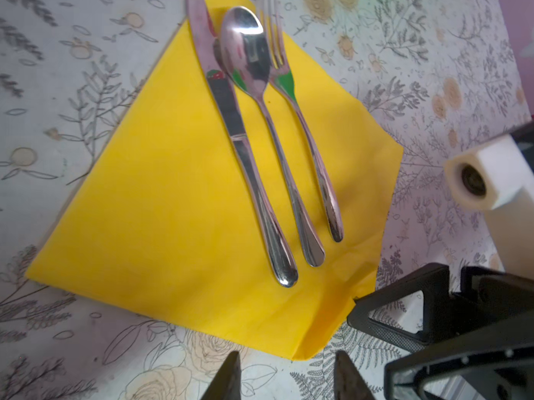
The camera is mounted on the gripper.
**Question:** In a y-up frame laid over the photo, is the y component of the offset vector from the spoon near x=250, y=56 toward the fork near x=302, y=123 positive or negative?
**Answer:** Negative.

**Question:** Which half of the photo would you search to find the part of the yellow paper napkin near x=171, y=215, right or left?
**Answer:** Left.

